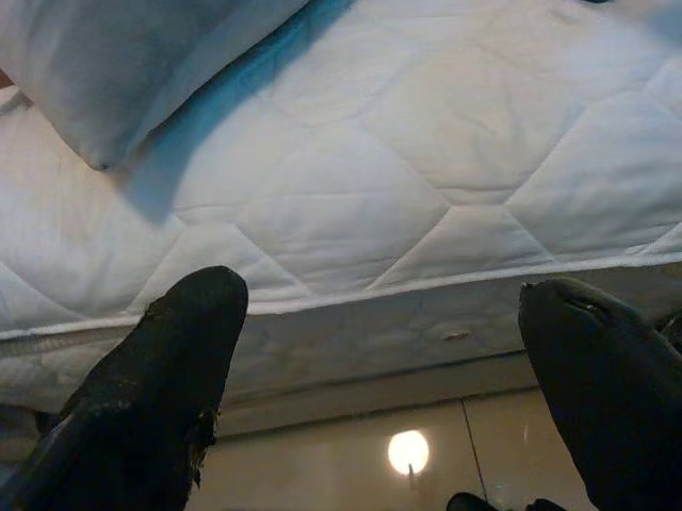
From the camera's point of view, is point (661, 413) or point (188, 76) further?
point (188, 76)

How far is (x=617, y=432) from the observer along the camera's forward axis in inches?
2.70

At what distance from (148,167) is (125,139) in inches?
2.36

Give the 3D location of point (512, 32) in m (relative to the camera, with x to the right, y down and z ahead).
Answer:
(0.121, -0.164, 0.314)

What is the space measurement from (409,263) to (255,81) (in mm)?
187

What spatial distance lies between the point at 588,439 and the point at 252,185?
272mm

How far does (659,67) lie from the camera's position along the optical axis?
28.5cm

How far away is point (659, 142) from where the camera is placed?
27.8 centimetres

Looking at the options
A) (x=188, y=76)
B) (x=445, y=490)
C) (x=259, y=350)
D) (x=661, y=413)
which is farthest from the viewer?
(x=445, y=490)

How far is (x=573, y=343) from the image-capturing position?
0.262 ft

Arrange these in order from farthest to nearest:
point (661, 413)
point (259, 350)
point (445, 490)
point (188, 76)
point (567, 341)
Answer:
point (445, 490) → point (259, 350) → point (188, 76) → point (567, 341) → point (661, 413)

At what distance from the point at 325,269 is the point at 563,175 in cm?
17.1

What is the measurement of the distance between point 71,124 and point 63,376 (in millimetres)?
269

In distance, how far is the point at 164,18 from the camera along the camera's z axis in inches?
10.20

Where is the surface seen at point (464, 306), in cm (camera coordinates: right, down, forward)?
(10.0, 4.0, 36.5)

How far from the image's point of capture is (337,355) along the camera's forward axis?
44.0 cm

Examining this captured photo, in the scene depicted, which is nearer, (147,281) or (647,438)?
(647,438)

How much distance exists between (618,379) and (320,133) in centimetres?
27.4

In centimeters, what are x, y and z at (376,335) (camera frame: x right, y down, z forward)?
(3.0, 7.2, 40.6)

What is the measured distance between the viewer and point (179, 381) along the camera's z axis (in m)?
0.068

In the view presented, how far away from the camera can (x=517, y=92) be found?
0.975 feet

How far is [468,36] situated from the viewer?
0.321 metres

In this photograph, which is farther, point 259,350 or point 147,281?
point 259,350
